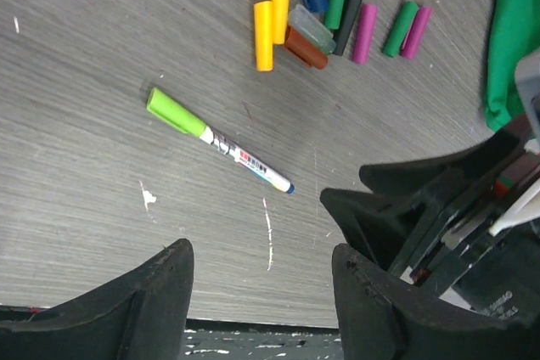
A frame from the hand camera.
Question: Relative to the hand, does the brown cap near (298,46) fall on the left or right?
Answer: Right

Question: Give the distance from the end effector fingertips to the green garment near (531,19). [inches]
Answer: 15.0 inches

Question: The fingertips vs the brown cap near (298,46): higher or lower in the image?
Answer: Lower

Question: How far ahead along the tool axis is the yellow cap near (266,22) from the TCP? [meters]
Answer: 0.153 meters

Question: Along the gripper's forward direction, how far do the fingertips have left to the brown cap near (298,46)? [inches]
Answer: 6.4 inches

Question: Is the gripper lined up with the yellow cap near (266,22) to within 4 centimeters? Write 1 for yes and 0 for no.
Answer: 1

